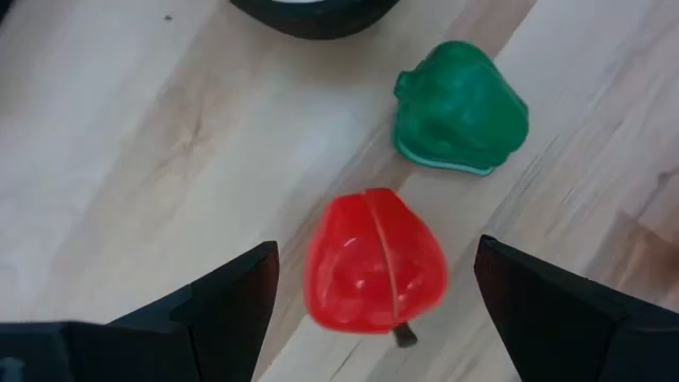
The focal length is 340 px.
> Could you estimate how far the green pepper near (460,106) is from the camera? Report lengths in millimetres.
Somewhere near 126 mm.
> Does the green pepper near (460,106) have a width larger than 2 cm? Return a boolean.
true
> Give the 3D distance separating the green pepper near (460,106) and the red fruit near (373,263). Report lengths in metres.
approx 0.066 m
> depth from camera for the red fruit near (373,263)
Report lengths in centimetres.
The red fruit near (373,263) sits about 12.5 cm away.
